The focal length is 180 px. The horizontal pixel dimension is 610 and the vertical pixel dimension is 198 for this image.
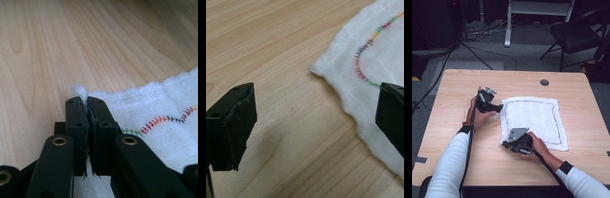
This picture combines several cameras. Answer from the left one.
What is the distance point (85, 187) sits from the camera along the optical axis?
0.269 ft

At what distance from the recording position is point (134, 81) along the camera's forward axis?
14.1cm

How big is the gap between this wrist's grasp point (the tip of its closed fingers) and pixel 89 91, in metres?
0.017

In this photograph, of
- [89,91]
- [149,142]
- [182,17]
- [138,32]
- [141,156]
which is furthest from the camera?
[182,17]

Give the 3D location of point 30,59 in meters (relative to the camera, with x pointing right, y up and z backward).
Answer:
(-0.051, 0.029, -0.126)

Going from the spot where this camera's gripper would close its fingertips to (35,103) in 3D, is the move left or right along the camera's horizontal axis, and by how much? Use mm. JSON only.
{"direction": "left", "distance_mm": 31}

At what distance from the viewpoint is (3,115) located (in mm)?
102

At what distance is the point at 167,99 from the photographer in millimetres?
121

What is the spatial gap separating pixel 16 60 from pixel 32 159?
0.071 metres

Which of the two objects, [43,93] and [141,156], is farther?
[43,93]

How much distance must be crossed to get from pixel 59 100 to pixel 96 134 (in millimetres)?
51

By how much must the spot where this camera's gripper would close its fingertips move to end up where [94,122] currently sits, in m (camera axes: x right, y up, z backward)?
(0.008, -0.004, 0.033)

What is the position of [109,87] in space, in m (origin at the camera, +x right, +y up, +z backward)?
(0.007, 0.009, -0.132)

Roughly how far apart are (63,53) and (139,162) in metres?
0.101

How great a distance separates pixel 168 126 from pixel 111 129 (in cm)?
4.4

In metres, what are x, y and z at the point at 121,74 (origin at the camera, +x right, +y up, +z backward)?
(0.016, 0.018, -0.141)

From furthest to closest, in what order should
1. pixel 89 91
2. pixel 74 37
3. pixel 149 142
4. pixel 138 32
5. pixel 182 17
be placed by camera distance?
pixel 182 17, pixel 138 32, pixel 74 37, pixel 89 91, pixel 149 142

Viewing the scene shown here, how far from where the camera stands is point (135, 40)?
162 mm

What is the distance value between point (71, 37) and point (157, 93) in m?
0.079

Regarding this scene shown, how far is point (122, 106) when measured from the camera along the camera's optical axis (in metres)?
0.108

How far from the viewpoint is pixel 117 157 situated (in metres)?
0.069

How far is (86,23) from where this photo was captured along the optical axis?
157 millimetres

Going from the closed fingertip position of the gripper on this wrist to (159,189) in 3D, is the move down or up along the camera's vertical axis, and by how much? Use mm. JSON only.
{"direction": "down", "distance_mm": 18}

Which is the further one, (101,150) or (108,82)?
(108,82)

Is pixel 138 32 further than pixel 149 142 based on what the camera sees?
Yes

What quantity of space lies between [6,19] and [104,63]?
88 millimetres

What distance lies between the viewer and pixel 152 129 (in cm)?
10.3
